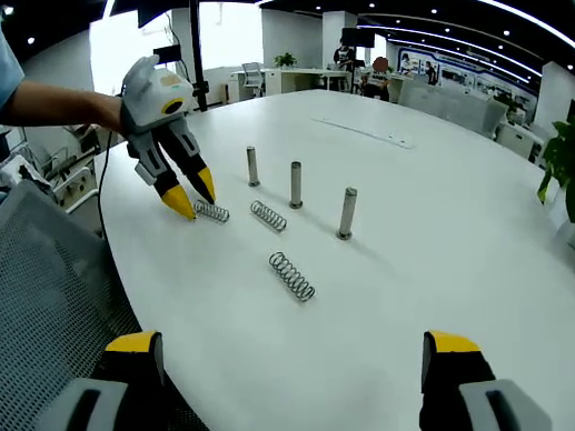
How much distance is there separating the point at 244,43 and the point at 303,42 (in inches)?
63.38

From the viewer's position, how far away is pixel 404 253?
0.740 ft

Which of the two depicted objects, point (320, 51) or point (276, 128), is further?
point (320, 51)

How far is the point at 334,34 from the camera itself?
4.103 metres

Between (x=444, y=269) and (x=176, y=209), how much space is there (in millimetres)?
312

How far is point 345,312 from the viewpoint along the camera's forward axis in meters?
0.176

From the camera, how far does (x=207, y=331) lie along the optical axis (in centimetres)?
16.4

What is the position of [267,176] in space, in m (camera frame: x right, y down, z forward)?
(-0.031, -0.061, 0.361)

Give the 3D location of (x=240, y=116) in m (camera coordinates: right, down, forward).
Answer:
(-0.151, -0.322, 0.701)

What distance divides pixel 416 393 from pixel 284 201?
26.0cm

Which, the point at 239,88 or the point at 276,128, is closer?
the point at 276,128

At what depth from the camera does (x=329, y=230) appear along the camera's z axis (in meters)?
0.258

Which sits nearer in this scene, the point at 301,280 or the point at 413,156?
the point at 301,280

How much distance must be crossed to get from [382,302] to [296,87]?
4109 mm

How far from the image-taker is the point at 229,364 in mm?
143

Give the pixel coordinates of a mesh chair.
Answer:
(11, 286)

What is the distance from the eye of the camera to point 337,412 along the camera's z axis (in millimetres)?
112

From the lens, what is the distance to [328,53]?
173.49 inches
